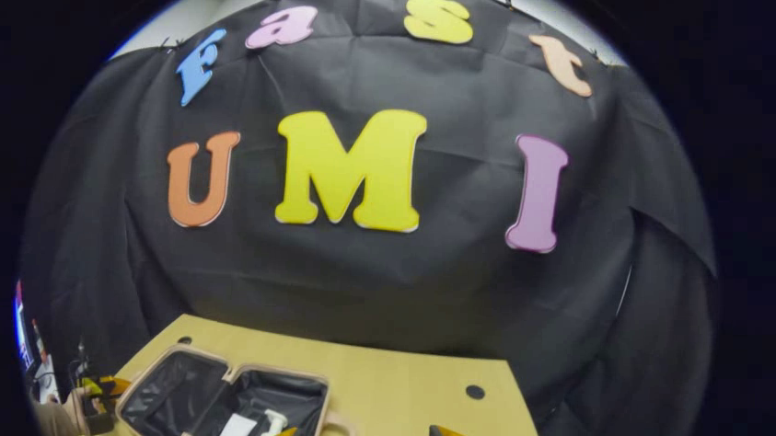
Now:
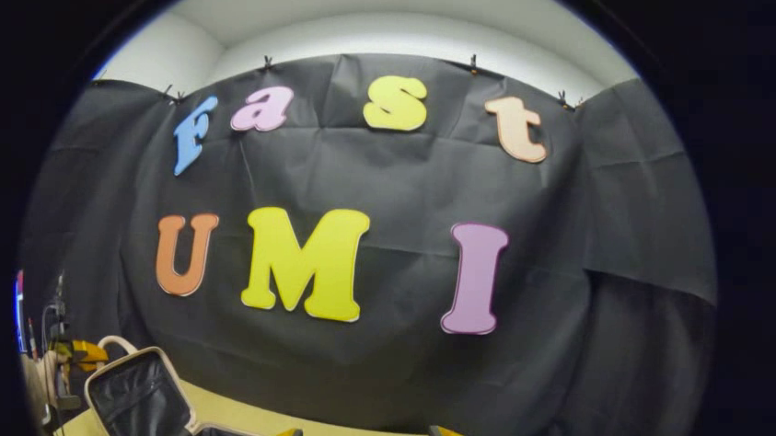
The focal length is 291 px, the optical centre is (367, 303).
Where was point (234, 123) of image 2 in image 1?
[249, 43]
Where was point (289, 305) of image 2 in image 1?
[335, 217]
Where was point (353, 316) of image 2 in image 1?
[412, 226]
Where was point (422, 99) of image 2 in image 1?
[465, 19]
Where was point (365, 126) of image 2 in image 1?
[408, 35]
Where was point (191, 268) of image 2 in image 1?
[210, 193]
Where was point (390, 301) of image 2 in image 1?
[452, 210]
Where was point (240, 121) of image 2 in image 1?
[257, 40]
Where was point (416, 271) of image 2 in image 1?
[480, 179]
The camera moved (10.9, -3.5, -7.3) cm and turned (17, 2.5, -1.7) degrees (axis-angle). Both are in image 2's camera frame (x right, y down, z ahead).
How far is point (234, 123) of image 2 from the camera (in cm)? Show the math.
Same point in image 1: (249, 43)
Lens distortion: too large to triangulate
Estimated depth: about 76.1 cm
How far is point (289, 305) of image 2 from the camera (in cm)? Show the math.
Same point in image 1: (335, 217)
Lens distortion: too large to triangulate
Estimated depth: about 76.6 cm
